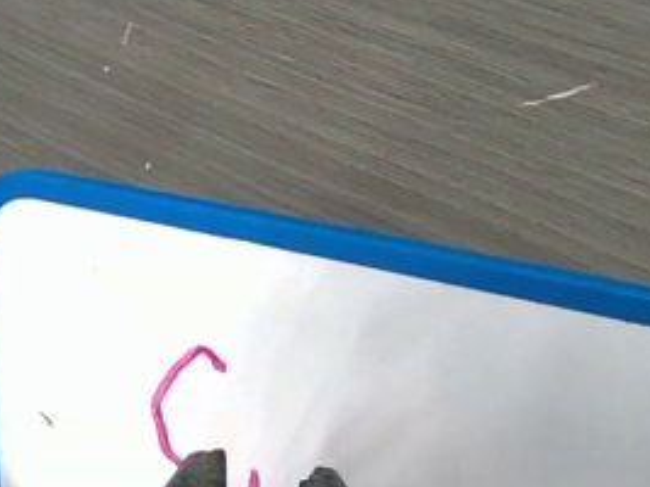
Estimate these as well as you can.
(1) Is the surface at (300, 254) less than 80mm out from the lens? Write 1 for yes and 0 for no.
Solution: 0
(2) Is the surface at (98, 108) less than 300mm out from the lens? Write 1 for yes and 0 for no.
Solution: 0
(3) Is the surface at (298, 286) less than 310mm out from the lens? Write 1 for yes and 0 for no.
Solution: 1
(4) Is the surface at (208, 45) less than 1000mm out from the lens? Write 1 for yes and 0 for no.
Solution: 1
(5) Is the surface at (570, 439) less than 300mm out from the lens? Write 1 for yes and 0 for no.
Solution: 1
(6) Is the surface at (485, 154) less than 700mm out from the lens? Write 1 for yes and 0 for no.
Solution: 1
